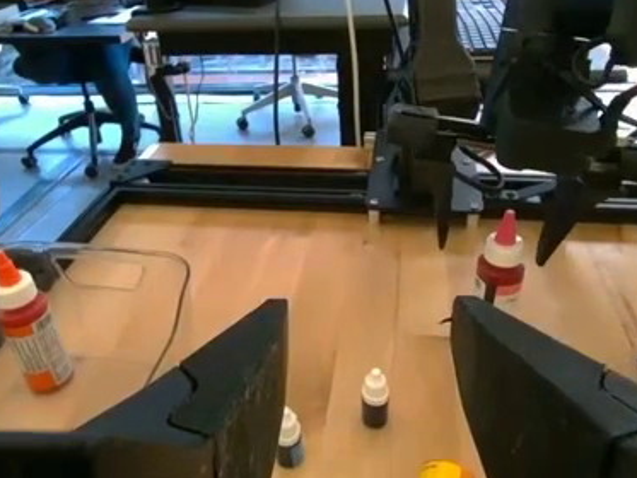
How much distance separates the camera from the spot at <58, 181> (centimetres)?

250.0

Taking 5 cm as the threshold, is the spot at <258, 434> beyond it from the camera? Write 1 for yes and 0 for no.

1

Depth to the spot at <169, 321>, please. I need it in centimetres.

49.2

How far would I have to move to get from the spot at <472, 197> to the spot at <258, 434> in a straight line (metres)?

0.559

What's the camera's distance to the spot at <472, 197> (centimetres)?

60.3

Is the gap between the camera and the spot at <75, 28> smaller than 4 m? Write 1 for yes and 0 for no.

1

